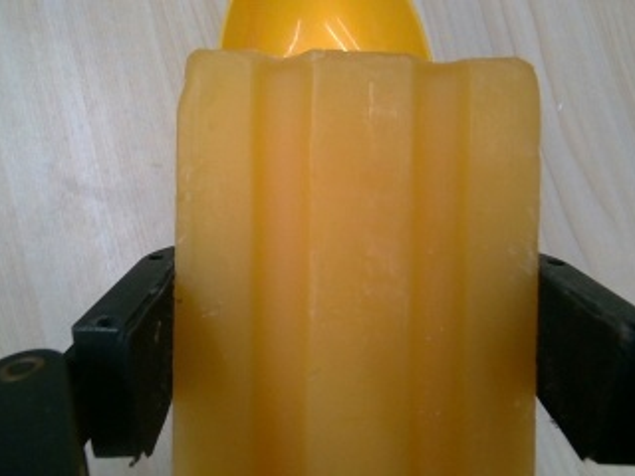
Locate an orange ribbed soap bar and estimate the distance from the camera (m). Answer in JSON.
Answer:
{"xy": [358, 268], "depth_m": 0.077}

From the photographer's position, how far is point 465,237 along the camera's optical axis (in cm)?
7.9

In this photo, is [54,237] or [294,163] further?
[54,237]

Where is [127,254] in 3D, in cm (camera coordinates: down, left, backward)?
(0.8, 8.6, -19.3)

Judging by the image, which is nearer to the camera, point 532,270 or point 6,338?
point 532,270

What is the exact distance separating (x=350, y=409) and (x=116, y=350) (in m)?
0.04

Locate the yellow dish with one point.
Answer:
[322,24]

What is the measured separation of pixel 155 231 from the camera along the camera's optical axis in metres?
0.20

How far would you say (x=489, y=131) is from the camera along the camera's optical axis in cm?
7.9

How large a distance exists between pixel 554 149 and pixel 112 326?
0.22 meters

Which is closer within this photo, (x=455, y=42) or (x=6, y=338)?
(x=6, y=338)

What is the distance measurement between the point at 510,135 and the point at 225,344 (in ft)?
0.21

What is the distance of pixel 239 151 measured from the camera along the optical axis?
78 mm

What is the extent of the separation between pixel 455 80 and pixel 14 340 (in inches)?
8.07

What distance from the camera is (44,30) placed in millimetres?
198

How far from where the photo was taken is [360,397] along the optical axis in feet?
0.25

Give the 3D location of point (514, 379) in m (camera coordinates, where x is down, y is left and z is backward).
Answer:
(0.026, -0.036, -0.080)

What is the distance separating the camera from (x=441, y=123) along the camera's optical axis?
3.13 inches

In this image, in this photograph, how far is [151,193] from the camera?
0.20 m
